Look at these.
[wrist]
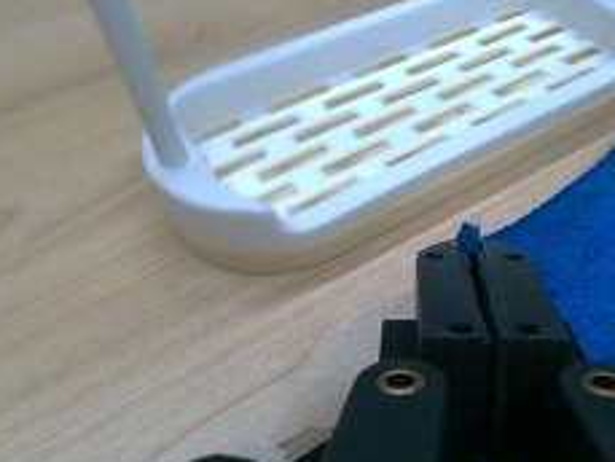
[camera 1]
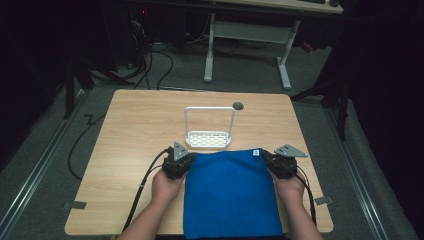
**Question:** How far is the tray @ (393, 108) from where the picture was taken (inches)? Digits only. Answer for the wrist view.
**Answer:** 7.3

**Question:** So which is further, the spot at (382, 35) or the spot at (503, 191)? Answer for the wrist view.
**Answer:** spot at (382, 35)

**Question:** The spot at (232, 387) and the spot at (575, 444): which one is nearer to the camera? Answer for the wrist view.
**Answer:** spot at (575, 444)

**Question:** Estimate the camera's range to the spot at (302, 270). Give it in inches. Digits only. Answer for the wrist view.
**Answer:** 6.4

